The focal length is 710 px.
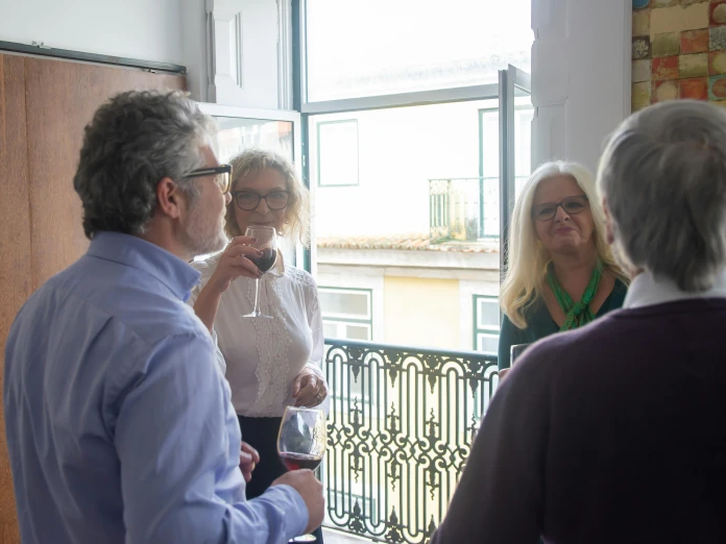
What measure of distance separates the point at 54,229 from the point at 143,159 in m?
2.40

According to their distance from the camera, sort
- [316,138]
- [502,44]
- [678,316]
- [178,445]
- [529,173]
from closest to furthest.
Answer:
1. [678,316]
2. [178,445]
3. [529,173]
4. [502,44]
5. [316,138]

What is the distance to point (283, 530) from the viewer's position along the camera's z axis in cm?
121

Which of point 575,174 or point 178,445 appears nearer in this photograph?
point 178,445

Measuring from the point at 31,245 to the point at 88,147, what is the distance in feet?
7.45

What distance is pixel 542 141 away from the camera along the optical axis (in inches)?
111

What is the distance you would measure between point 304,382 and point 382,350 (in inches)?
58.5

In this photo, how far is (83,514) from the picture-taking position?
3.65 ft

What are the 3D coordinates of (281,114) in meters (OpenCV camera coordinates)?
(-0.46, -0.89, 4.03)

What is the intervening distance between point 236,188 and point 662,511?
1735 millimetres

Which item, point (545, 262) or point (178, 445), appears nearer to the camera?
point (178, 445)

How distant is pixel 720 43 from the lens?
8.16 ft

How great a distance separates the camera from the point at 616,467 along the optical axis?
2.82ft

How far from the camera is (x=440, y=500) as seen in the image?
3.44 meters

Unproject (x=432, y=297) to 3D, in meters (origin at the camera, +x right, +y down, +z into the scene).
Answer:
(0.73, 0.27, 7.54)

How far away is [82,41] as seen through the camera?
3446 mm

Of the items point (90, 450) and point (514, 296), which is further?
point (514, 296)

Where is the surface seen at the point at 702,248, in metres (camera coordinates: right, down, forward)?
(0.41, -0.03, 0.86)

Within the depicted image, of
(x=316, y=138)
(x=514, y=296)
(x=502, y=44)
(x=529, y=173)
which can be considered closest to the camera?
(x=514, y=296)

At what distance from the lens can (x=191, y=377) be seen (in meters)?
1.08

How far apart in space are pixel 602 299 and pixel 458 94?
71.2 inches

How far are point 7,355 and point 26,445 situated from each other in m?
0.18

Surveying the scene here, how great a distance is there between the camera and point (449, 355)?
3431mm
